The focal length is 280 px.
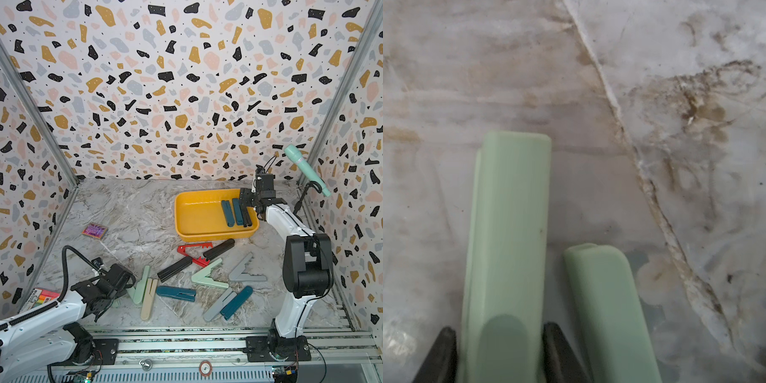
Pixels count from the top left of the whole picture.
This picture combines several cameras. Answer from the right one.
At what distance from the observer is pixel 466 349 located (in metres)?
0.08

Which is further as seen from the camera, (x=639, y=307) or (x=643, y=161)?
(x=643, y=161)

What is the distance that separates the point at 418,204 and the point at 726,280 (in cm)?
12.6

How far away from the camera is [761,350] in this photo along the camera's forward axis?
136 millimetres

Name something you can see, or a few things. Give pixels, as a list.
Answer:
- mint pruning pliers (506, 224)

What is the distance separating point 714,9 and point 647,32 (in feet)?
0.11

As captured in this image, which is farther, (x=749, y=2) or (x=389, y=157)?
(x=749, y=2)

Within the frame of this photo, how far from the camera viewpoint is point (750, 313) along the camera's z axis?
13.6 centimetres

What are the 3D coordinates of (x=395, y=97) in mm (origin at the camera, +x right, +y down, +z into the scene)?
(-74, -37, 102)

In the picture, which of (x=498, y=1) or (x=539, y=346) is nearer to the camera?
(x=539, y=346)

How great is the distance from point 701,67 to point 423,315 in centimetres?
15.3

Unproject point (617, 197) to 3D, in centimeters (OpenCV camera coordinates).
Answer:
(1.6, 0.2, 12.6)

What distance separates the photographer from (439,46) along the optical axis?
11.0 centimetres

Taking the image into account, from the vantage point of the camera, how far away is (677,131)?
13.7 cm

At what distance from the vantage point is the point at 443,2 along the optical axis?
0.11m

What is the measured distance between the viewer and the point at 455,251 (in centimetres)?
10.3

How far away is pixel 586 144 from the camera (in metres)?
0.12
